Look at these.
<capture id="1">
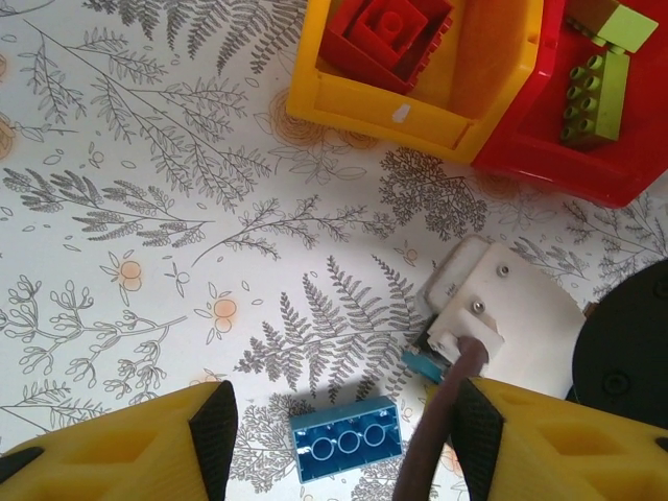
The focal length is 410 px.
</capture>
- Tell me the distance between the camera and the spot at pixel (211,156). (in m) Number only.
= 0.248
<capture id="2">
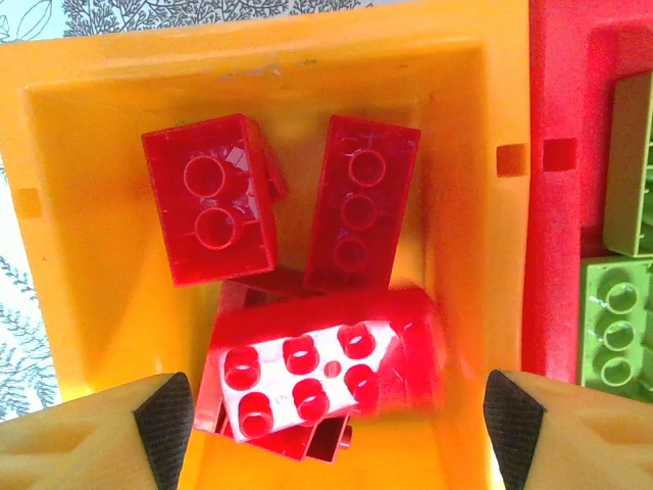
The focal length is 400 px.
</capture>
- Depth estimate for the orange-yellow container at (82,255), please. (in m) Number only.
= 0.102
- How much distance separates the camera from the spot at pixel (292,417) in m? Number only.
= 0.121
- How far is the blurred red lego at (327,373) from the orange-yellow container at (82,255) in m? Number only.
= 0.075
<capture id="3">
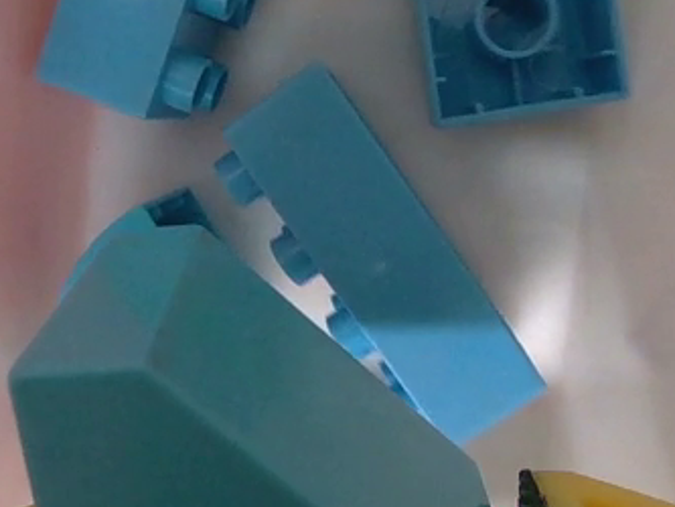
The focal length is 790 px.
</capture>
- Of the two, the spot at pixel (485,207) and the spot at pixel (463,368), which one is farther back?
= spot at pixel (485,207)
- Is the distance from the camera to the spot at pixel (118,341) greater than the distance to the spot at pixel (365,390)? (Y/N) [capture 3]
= N
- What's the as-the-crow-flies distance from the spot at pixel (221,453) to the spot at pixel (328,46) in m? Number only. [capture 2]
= 0.160
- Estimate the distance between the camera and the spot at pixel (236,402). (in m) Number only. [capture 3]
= 0.065
